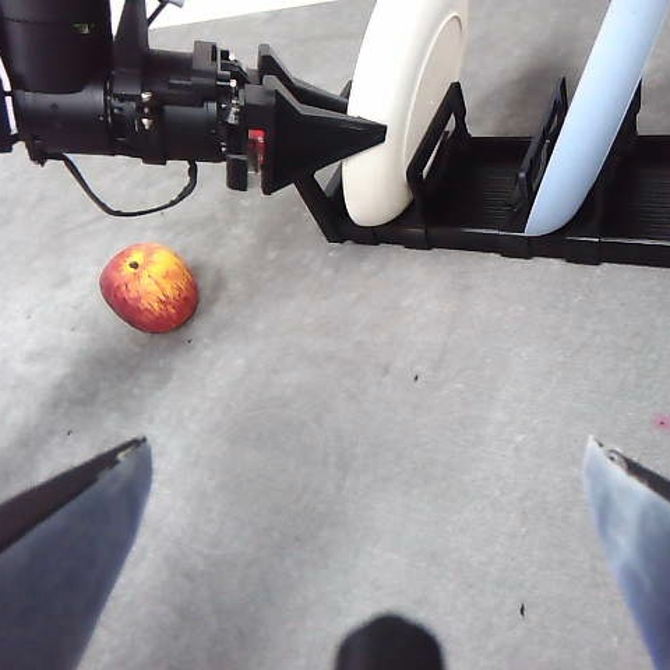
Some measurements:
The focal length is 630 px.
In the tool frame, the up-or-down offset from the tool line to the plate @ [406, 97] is 6.8 centimetres up.
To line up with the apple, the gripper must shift left.
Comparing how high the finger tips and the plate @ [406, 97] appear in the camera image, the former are lower.
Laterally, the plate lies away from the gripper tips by 1.6 centimetres right.
